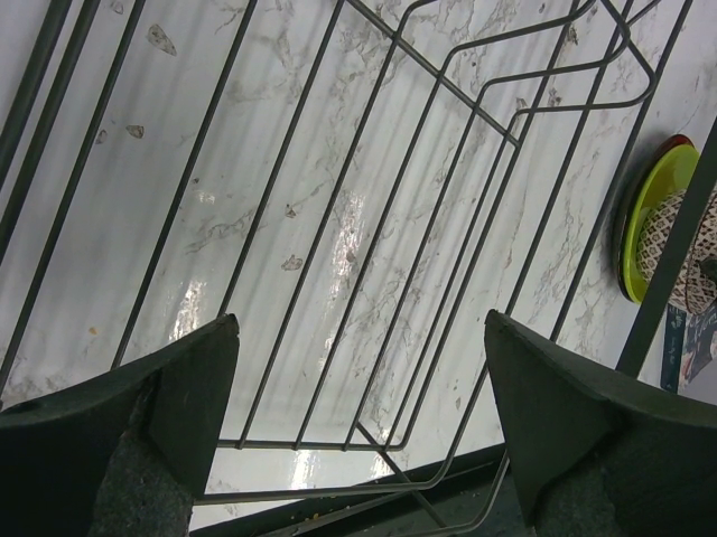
camera to the point at column 38, row 153 distance pls
I need it in cm. Answer: Close to 14.4 centimeters.
Please determine how far apart the point at column 168, row 385 and the point at column 254, row 434 are. I need it in cm. Answer: ~14.0 centimeters
Estimate the camera's range to the point at column 168, row 385. I need it in cm. Answer: Depth: 9.7 centimeters.
Estimate the real-world distance between the point at column 299, row 203 and the point at column 38, row 153. I need it in cm. Answer: They're about 9.9 centimeters apart.
Using depth, how far is the point at column 531, row 423 from the point at column 185, row 180? I need it in cm. Answer: Looks like 14.9 centimeters.
Out of the point at column 299, row 203 and the point at column 185, row 180, which one is the farther away? Answer: Looks like the point at column 299, row 203.
